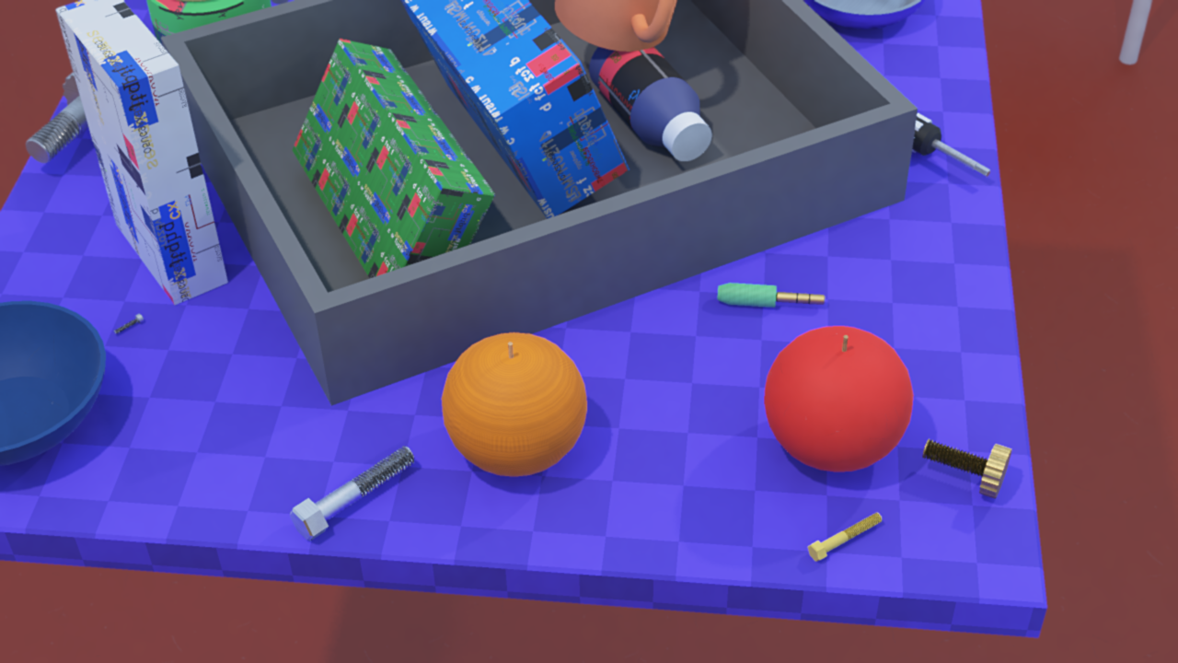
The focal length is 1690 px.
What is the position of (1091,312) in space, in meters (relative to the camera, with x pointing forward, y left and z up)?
(2.366, -0.706, 0.026)

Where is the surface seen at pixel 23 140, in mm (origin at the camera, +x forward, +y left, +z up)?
(2688, 902, 305)

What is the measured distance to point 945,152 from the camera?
1.124 metres

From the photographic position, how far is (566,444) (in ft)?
2.998

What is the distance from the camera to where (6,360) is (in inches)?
39.37

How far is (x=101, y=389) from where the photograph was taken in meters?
0.997

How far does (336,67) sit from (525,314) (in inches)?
8.43

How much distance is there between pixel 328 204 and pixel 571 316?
0.178 meters

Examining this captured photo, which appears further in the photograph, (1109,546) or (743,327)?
(1109,546)

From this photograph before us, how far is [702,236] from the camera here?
1039 mm

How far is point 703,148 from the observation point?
112.1 centimetres

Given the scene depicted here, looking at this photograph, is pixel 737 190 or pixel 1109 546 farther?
pixel 1109 546

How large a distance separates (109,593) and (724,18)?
119.3cm

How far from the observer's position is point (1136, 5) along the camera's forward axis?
2.712 m

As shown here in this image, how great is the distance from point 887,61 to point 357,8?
38.1cm

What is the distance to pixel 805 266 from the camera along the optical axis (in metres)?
1.063

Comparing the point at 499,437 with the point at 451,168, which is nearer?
the point at 499,437

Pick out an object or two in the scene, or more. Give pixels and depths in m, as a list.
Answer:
- box [144, 145]: 0.963 m
